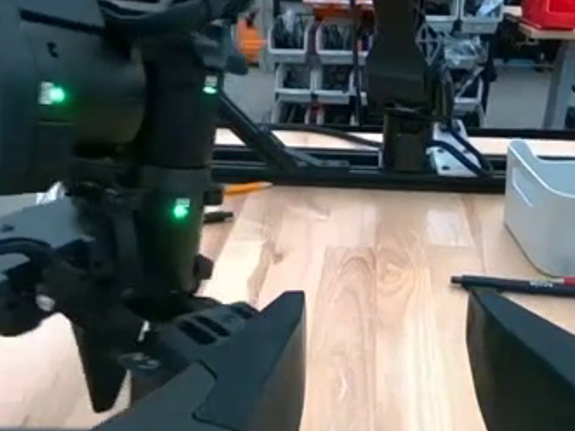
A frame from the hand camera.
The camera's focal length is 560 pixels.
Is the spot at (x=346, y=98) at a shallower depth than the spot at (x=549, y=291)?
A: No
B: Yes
A: No
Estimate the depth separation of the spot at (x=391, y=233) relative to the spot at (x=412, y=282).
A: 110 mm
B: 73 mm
B: 73 mm
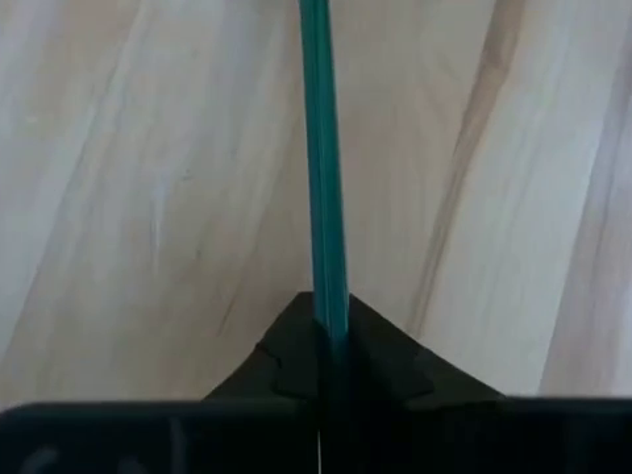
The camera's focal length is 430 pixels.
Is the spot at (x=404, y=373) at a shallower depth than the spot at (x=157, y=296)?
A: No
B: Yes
B: Yes
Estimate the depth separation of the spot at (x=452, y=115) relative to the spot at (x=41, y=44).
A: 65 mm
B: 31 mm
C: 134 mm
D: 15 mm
B: 31 mm
